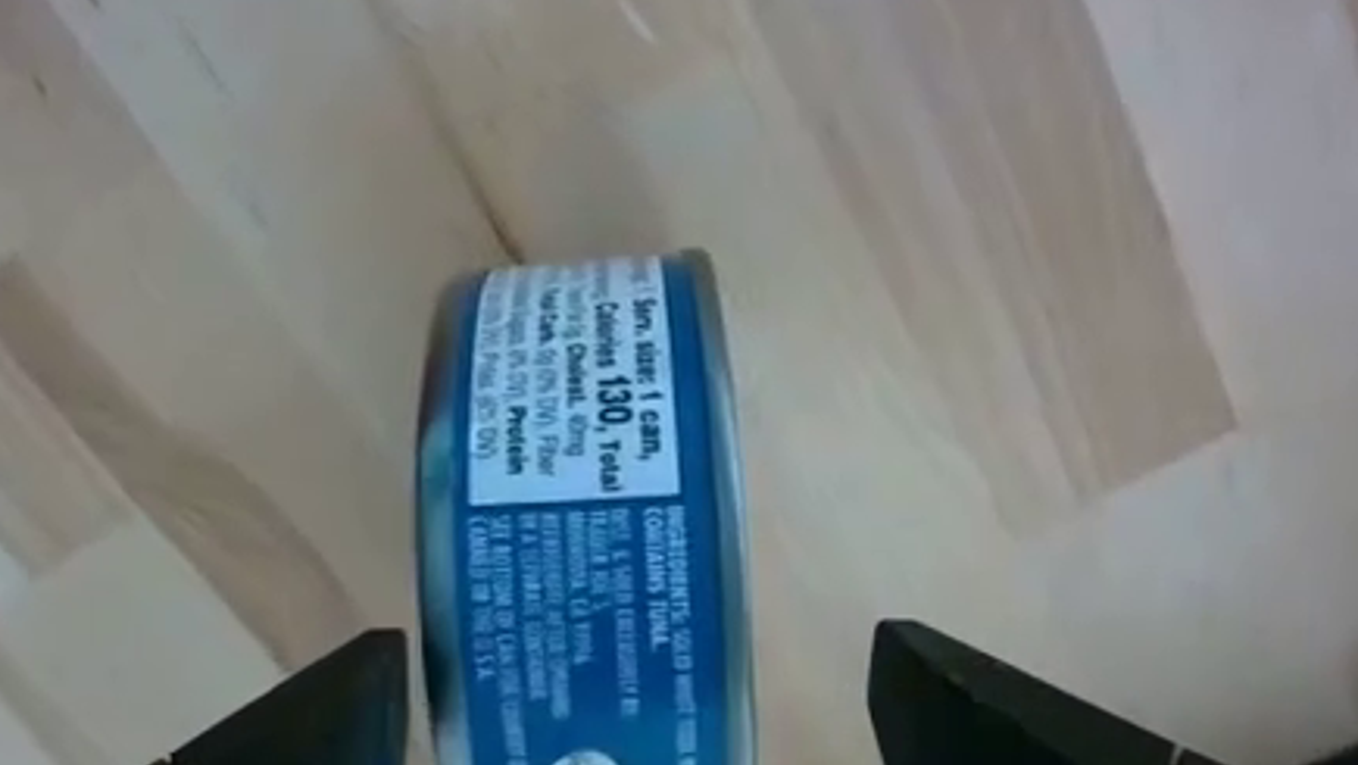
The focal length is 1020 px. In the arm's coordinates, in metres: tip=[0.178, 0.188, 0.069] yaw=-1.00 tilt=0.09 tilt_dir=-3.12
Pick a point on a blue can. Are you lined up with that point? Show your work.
Blue can: at (585, 563)
Where the gripper would land: (666, 682)
Error right in the picture ≈ -0.009 m
Error up in the picture ≈ 0.015 m
Picture right, in the arm's axes = (cos(yaw), sin(yaw)) = (cos(-1.00), sin(-1.00)) = (0.540, -0.841)
Picture up, in the arm's axes = (-sin(yaw), cos(yaw)) = (0.841, 0.540)
Move = error right × picture right + error up × picture up = -0.009 × (0.540, -0.841) + 0.015 × (0.841, 0.540) = (0.008, 0.016) m
Target = tip + move = (0.178, 0.188) + (0.008, 0.016) = (0.186, 0.204) m
Distance to move = √(0.008² + 0.016²) = 0.018 m
Lined up (within 0.02 m)? 0.018 < 0.02, so yes
